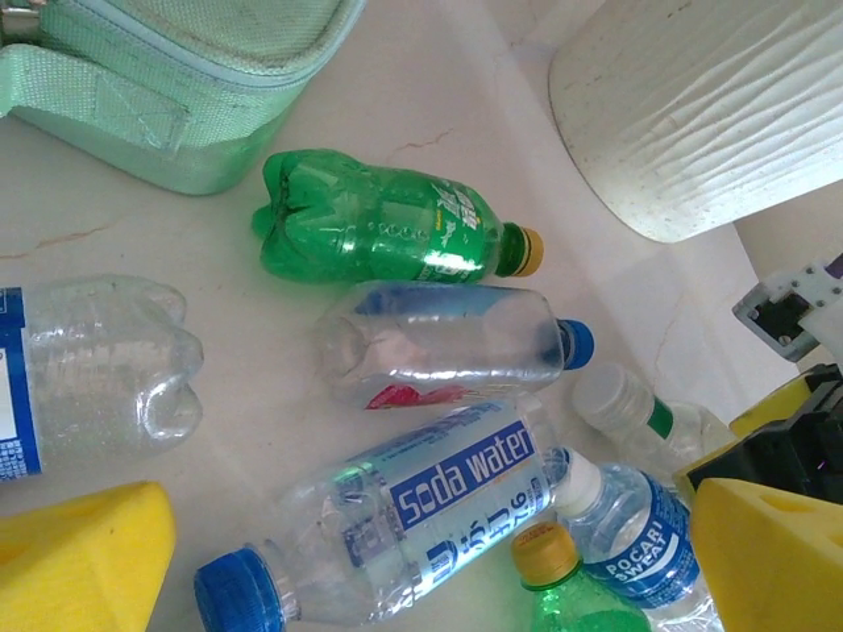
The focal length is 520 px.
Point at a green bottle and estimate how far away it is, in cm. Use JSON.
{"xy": [344, 220], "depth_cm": 22.0}
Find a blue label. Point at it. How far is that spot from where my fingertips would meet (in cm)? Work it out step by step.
Where the fingertips would meet: pixel (430, 507), depth ≈ 9.4 cm
Blue label: pixel (653, 573), depth ≈ 24.8 cm
Forward = object depth − fingertip depth = 24.8 − 9.4 = 15.4 cm
Right of the fingertips ≈ 11.1 cm
Down from the fingertips ≈ 9.0 cm
Distance = √(forward² + right² + down²) = √(15.4² + 11.1² + 9.0²) = 21.0 cm
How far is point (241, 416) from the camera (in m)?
0.221
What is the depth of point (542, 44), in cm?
47.7
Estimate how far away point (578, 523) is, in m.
0.258
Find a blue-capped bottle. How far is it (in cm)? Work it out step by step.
Location: (378, 527)
Edges: (347, 461), (416, 599)
Size in the image = √((416 − 347)² + (599 − 461)²) = 154 px
Physical size ≈ 5.4 cm
Depth = focal length × physical size / size in the image = 520 × 5.4 / 154 = 18.2 cm
